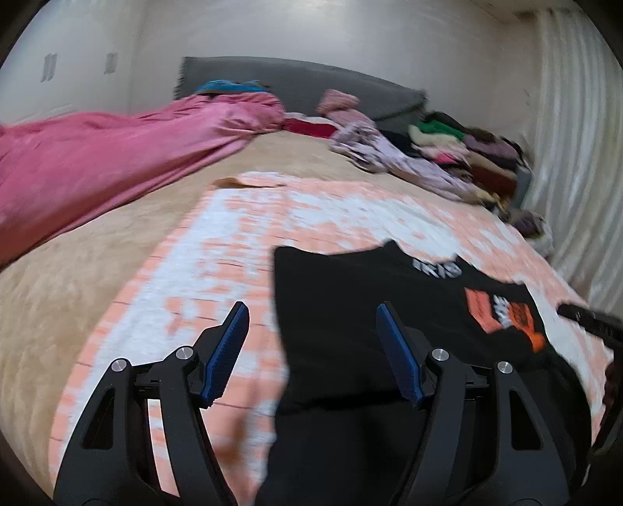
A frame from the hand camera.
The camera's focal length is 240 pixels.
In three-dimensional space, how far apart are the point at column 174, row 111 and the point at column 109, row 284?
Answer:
1164 mm
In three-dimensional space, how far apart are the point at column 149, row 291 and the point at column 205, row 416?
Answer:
137 mm
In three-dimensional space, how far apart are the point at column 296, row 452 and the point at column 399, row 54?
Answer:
2509 mm
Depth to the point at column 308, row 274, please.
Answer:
220 mm
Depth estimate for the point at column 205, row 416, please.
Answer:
119 mm
